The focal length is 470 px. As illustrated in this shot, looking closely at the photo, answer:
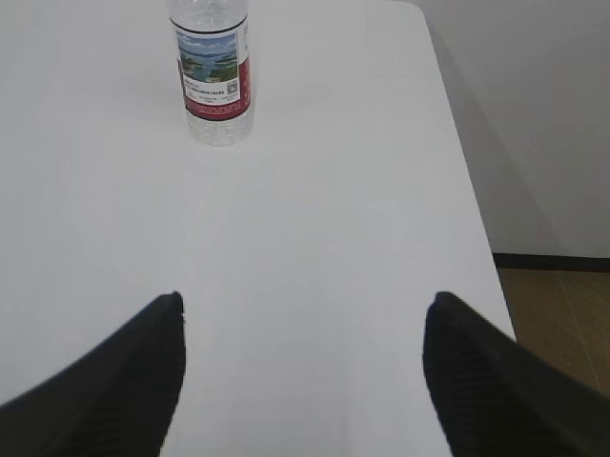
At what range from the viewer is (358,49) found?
1.917 feet

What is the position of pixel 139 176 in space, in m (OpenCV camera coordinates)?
(-0.155, -0.032, 0.434)

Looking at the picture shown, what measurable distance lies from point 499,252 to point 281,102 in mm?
926

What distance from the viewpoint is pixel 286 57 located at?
56.4cm

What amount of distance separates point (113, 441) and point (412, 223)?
37.1cm

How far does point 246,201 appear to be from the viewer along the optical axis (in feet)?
1.401

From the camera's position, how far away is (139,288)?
0.365 meters

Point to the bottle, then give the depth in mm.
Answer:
(213,71), 393 mm

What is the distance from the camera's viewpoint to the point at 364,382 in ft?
1.096

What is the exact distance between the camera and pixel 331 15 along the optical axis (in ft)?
2.051

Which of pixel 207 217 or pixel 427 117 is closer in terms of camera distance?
pixel 207 217

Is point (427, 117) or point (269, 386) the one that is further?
point (427, 117)

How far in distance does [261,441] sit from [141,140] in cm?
30.1

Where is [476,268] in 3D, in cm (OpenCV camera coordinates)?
(14.5, 4.9, 40.2)

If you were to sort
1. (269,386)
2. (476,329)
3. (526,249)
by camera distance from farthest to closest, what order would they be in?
(526,249) > (269,386) > (476,329)

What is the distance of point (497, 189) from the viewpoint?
1006 mm

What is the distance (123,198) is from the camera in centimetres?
41.7

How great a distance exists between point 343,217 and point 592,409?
0.355 metres
